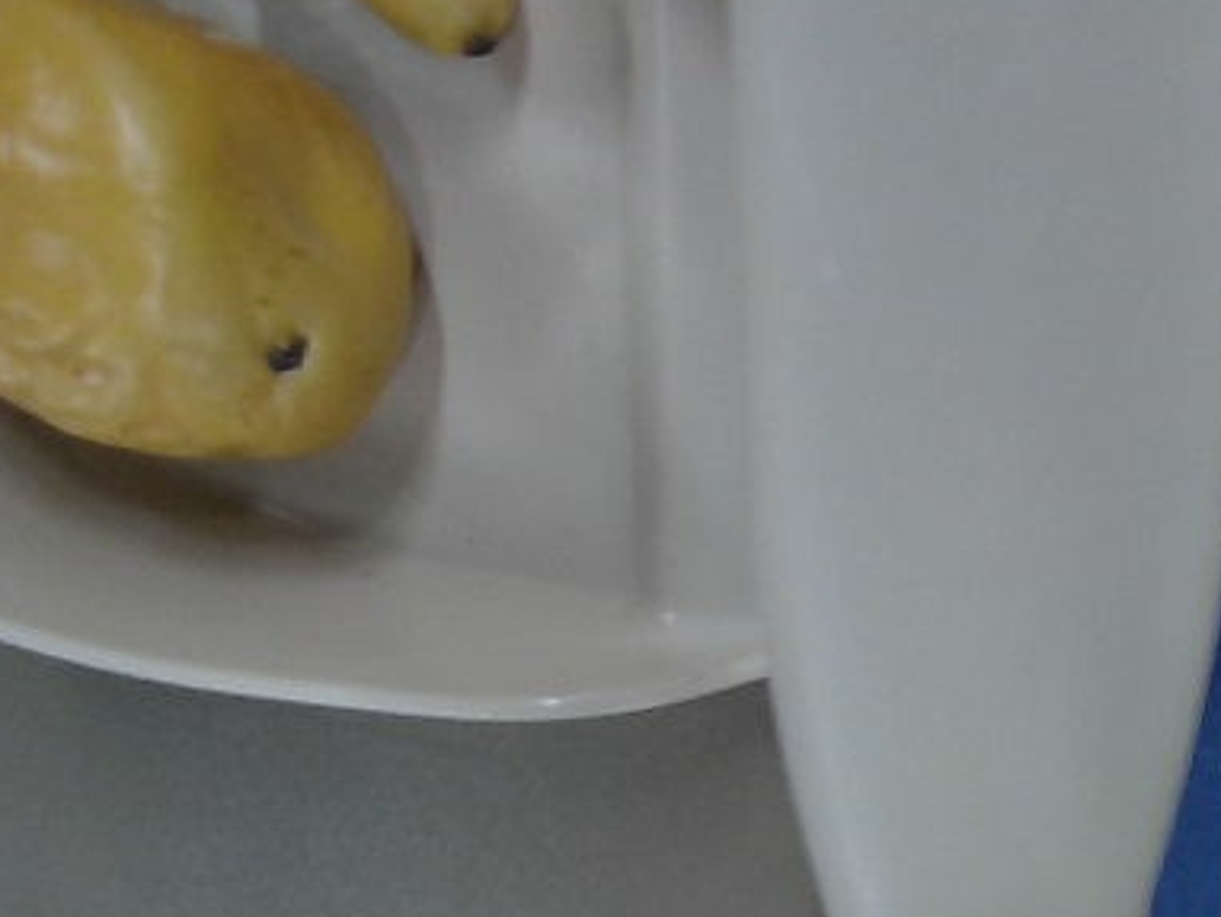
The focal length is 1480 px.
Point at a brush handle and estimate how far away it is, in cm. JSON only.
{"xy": [1005, 33], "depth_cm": 9.0}
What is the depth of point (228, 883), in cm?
27.1
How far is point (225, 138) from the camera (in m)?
0.178
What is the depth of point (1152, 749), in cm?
10.3
